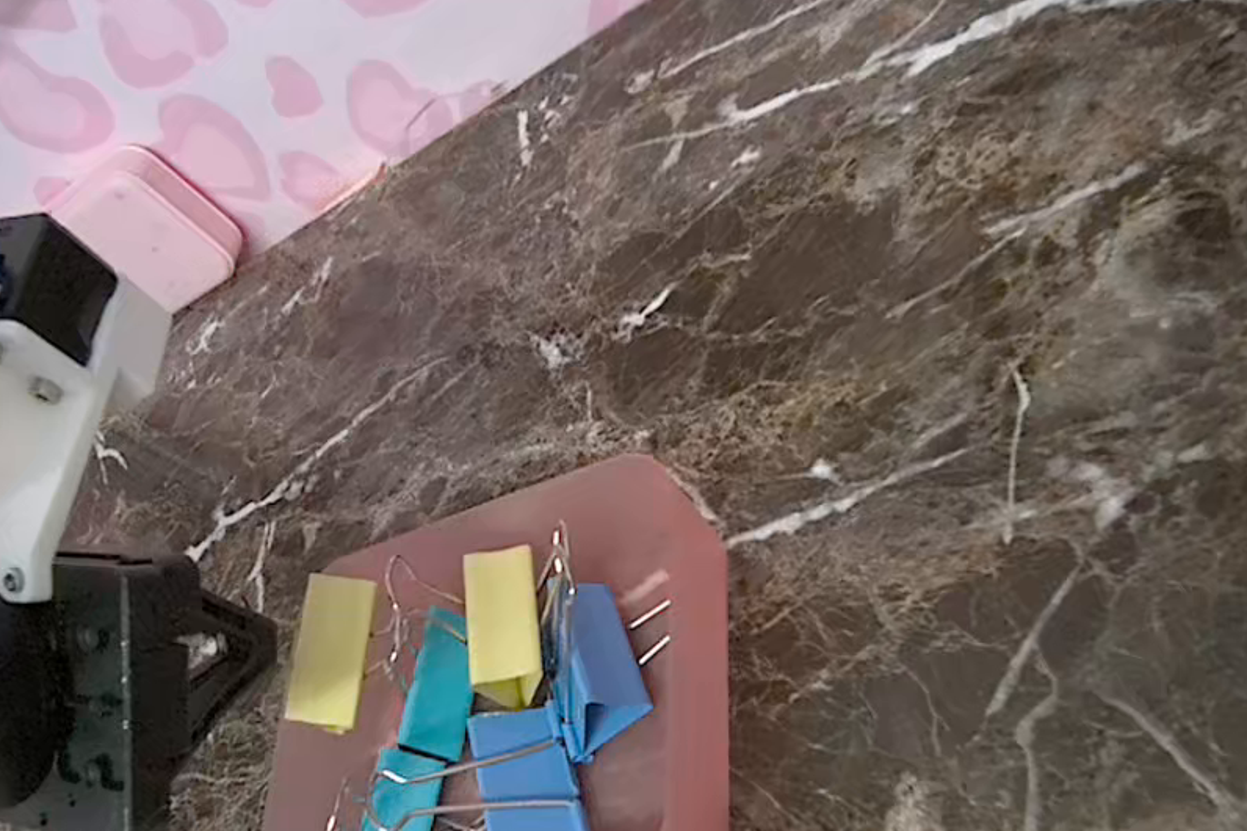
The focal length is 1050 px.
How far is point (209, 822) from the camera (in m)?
0.484
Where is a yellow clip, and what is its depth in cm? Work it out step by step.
Pixel: (336, 651)
Edge pixels: (316, 726), (344, 578)
Size in pixels = √((344 − 316)² + (726 − 578)²) = 151 px
True size ≈ 5.6 cm
Depth = focal length × true size / size in pixels = 1050 × 5.6 / 151 = 38.9 cm
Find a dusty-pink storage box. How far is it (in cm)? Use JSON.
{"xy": [699, 765], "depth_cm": 30.7}
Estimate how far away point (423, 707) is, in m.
0.386
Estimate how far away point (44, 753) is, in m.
0.261
